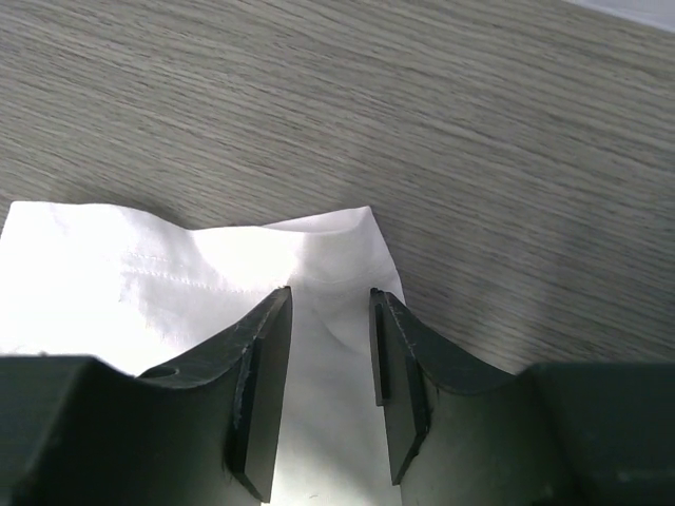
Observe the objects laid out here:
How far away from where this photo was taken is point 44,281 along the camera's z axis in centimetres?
15.6

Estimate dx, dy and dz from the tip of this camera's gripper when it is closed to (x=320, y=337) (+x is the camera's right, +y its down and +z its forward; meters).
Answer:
(-0.004, 0.013, 0.003)

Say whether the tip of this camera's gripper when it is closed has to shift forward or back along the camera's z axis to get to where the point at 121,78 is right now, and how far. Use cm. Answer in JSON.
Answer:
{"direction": "forward", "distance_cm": 2.4}

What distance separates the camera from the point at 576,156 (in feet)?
0.487

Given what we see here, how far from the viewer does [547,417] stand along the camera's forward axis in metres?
0.035

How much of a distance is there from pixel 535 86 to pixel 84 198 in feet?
0.608

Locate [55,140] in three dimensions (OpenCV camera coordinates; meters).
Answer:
(-0.122, -0.048, 0.176)

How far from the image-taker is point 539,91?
5.94 inches

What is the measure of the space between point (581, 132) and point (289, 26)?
0.390 feet

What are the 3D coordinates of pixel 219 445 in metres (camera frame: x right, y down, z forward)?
(-0.019, 0.031, 0.066)

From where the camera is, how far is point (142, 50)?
173 millimetres

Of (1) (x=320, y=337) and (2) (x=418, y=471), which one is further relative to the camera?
(1) (x=320, y=337)

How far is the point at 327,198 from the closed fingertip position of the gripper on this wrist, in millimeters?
40

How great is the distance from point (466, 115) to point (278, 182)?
2.99 inches

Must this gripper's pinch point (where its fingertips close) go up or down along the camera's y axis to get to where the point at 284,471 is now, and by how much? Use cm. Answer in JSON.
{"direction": "down", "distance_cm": 5.9}

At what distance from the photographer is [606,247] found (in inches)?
5.73

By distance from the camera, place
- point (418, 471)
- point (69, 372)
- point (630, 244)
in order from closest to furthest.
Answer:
point (69, 372) < point (418, 471) < point (630, 244)

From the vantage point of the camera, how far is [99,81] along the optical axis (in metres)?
0.175

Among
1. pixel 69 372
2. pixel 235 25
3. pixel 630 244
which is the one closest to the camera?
pixel 69 372

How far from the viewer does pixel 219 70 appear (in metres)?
0.168

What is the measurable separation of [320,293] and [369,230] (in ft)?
0.098

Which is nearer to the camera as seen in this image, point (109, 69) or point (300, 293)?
point (300, 293)

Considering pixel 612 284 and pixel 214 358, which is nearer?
pixel 214 358

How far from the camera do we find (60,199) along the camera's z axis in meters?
0.175

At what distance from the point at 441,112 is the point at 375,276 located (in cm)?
6.7

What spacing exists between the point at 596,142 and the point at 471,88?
0.049 m

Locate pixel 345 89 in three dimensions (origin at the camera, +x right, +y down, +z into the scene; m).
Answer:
(0.002, -0.064, 0.161)
